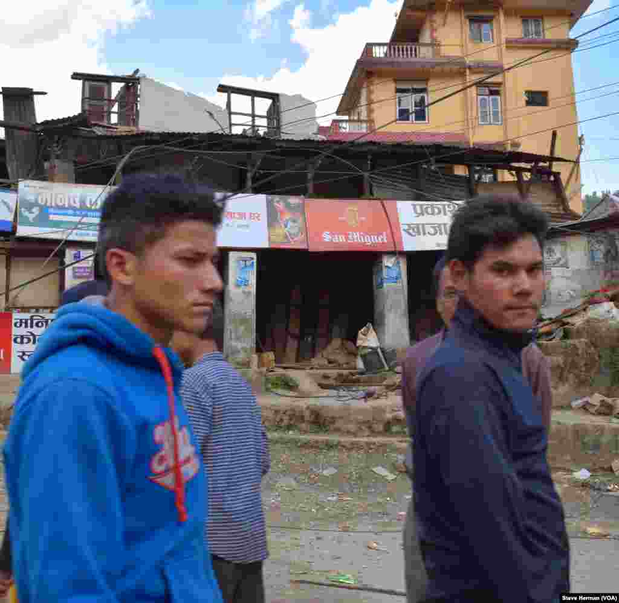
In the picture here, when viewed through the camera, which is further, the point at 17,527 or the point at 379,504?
the point at 379,504

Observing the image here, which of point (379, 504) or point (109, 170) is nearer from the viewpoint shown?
point (379, 504)

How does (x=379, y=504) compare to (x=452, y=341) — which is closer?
(x=452, y=341)

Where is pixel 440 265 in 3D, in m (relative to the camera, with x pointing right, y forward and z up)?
(0.61, 2.67, 0.17)

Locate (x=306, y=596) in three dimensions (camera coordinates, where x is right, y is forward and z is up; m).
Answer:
(-0.02, 3.73, -1.92)

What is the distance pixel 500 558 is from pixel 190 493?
678mm

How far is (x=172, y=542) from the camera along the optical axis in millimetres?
1036

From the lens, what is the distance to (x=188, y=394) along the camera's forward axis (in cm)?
202

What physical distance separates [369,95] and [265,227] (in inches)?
475

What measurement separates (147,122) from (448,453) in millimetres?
17270

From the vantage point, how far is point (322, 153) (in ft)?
46.0

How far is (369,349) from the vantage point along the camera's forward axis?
1252 cm

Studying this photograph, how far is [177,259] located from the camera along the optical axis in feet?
3.86

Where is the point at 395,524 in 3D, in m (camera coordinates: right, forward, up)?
(0.89, 5.98, -2.33)

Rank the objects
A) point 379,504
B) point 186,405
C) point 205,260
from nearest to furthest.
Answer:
1. point 205,260
2. point 186,405
3. point 379,504

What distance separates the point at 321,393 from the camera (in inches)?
398

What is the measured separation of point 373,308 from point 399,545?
450 inches

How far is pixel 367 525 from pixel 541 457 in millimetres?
4891

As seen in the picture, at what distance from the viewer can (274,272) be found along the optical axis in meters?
15.8

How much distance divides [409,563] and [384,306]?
11.3 m

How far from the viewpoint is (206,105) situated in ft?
61.3

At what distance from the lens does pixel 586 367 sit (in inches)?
377

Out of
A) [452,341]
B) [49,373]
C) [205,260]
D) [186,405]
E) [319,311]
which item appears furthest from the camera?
[319,311]
